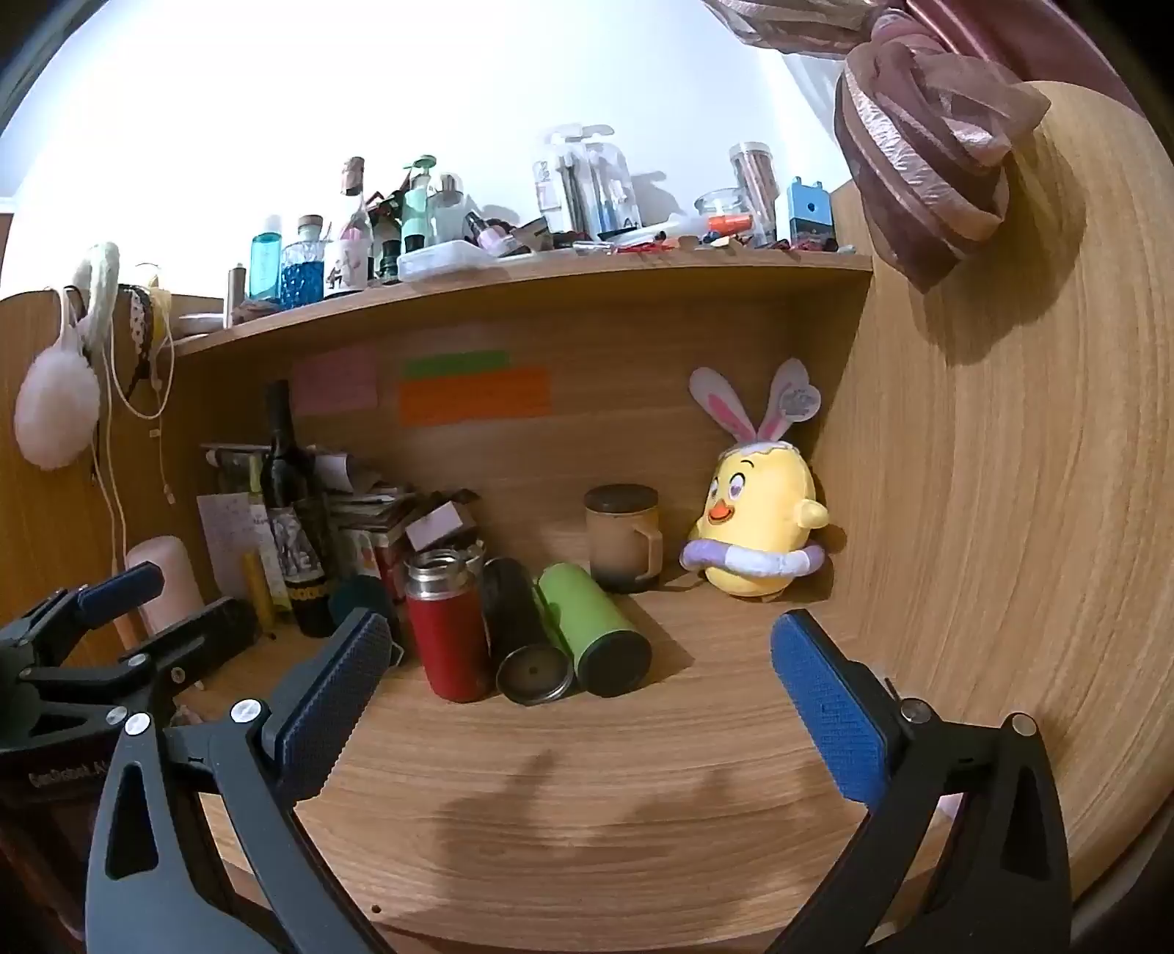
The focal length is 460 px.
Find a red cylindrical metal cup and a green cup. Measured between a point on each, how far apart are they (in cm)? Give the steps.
Red cylindrical metal cup: pixel (442, 588), depth ≈ 33.6 cm
Green cup: pixel (613, 657), depth ≈ 35.1 cm
Difference in the image plane ≈ 14.8 cm
Depth difference = 35.1 − 33.6 = 1.5 cm
Straight-line distance = √(difference in the image plane² + depth difference²) = √(14.8² + 1.5²) = 14.9 cm
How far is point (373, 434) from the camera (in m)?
0.59
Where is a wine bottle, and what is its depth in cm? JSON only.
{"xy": [295, 505], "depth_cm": 41.6}
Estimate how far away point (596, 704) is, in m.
0.35
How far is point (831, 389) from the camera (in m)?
0.43
